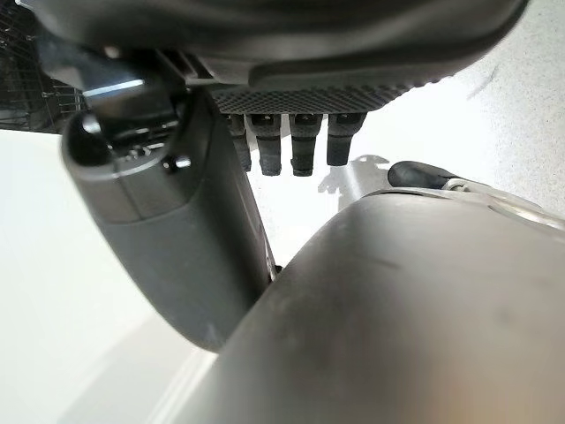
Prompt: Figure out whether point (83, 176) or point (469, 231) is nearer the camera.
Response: point (83, 176)

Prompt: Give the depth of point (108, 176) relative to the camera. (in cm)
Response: 4.5

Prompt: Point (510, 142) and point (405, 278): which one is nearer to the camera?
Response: point (405, 278)

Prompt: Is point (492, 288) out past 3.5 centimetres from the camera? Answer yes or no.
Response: yes

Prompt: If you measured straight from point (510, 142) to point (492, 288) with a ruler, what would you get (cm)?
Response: 65.6

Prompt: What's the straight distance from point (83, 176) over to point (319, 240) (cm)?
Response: 7.4

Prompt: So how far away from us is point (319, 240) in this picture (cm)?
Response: 10.1

